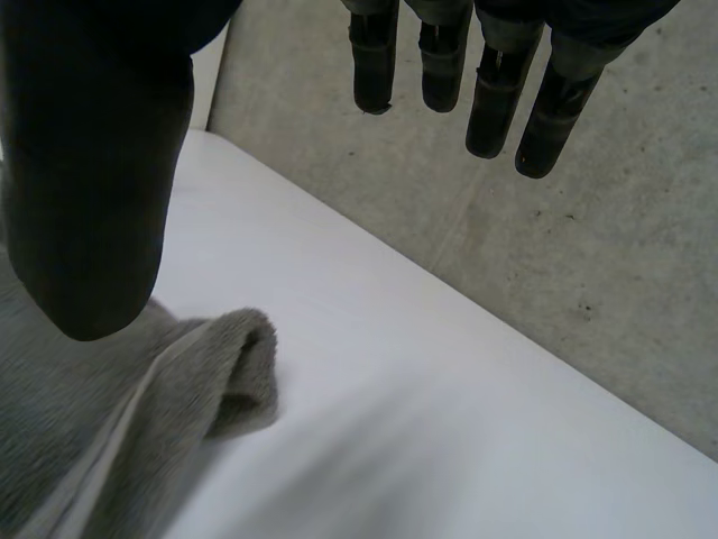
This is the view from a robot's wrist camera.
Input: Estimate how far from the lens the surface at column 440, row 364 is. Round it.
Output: 19 inches
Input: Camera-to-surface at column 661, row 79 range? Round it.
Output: 19 inches
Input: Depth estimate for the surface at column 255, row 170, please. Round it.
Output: 32 inches
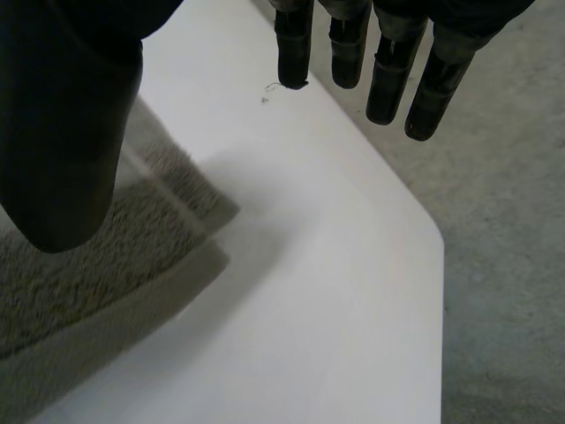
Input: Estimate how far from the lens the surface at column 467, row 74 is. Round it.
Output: 19 inches
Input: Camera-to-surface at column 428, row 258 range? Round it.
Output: 19 inches
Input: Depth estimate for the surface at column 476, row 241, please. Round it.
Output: 23 inches
